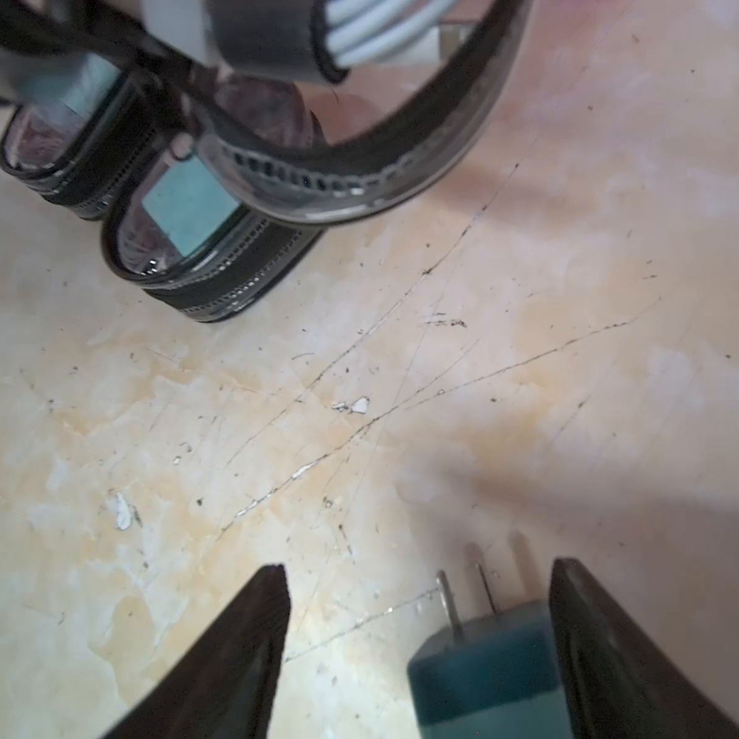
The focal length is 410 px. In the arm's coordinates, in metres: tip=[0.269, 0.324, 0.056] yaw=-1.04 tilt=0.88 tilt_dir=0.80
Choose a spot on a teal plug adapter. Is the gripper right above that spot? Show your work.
Teal plug adapter: at (491, 664)
Going straight down, the gripper lands at: (458, 581)
Gap right in the image ≈ 0.014 m
Gap up in the image ≈ -0.015 m
Image right, in the arm's axes = (cos(yaw), sin(yaw)) = (cos(-1.04), sin(-1.04)) = (0.506, -0.862)
Image up, in the arm's axes = (-sin(yaw), cos(yaw)) = (0.862, 0.506)
Move = gap right × image right + gap up × image up = 0.014 × (0.506, -0.862) + (-0.015) × (0.862, 0.506) = (-0.006, -0.020) m
Goal = tip + move = (0.269, 0.324) + (-0.006, -0.020) = (0.263, 0.304) m
Distance to move = √((-0.006)² + (-0.020)²) = 0.021 m
Lined up (within 0.02 m)? 0.021 ≥ 0.02, so no
